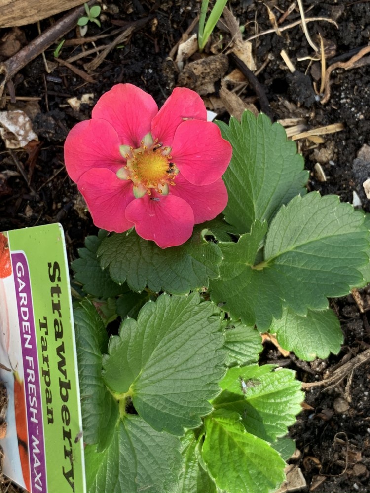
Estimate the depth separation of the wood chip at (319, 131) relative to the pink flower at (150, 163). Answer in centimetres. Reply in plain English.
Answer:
Around 3.8 centimeters deeper.
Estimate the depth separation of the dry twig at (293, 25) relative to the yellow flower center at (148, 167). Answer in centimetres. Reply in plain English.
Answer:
Around 3.8 centimeters deeper.
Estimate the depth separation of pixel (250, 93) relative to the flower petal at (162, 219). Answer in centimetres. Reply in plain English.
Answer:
Around 3.9 centimeters deeper.
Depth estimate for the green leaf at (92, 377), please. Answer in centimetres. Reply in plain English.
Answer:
Looks like 15.4 centimeters.
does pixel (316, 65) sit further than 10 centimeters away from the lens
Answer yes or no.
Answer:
yes
